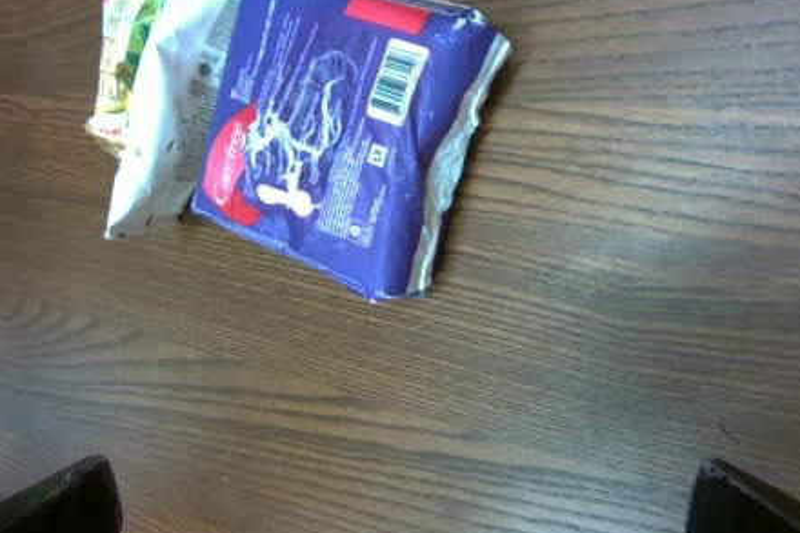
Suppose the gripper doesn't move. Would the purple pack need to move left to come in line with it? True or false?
false
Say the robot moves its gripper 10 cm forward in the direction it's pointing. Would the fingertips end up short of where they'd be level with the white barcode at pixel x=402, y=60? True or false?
true
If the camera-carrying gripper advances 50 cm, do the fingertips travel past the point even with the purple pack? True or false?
true
